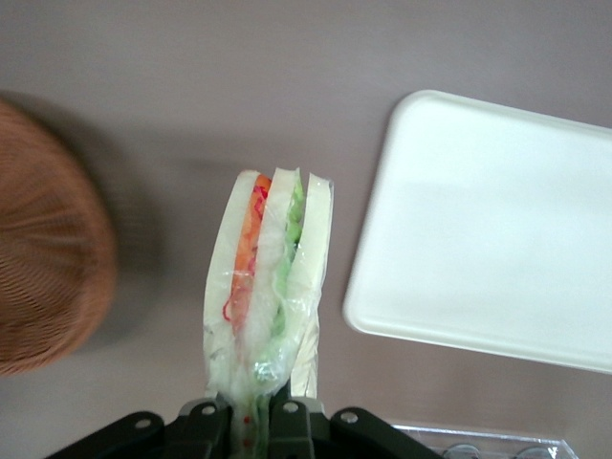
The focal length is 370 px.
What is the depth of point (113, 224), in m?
0.392
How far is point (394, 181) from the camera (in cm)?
38.1
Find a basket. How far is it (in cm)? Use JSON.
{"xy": [48, 277], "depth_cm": 39.0}
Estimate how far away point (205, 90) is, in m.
0.354
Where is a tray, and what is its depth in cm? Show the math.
Location: (497, 220)
Opposite edges: (475, 350), (516, 109)
Apparent span = √((516 − 475)² + (350 − 109)²) = 244 px
Actual span ≈ 27.4 cm
Distance from the camera = focal length × actual span / apparent span = 370 × 27.4 / 244 = 41.5 cm
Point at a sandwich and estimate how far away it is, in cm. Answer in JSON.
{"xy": [269, 277], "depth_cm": 14.0}
